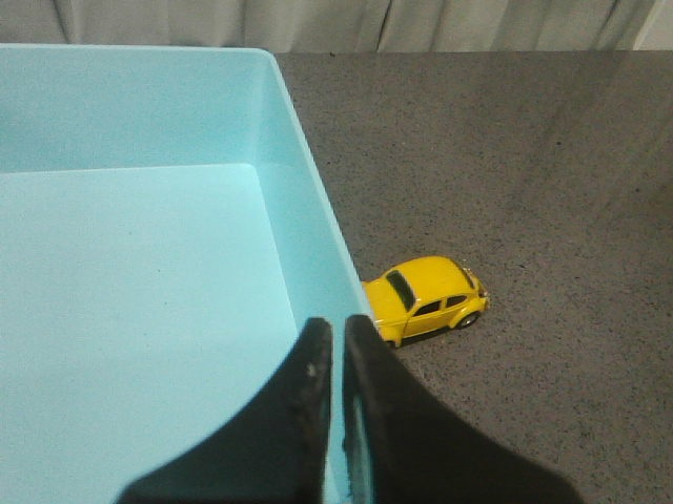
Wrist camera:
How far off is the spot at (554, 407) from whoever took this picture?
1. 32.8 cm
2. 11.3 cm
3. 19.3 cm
1
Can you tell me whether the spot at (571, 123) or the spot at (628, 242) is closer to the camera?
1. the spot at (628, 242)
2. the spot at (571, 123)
1
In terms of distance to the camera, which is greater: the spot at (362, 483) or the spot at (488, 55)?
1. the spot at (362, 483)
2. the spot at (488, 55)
2
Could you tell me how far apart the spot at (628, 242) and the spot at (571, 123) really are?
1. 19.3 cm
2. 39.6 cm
1
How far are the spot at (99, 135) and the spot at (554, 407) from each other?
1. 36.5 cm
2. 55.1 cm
1
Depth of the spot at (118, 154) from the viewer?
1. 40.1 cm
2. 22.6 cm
1
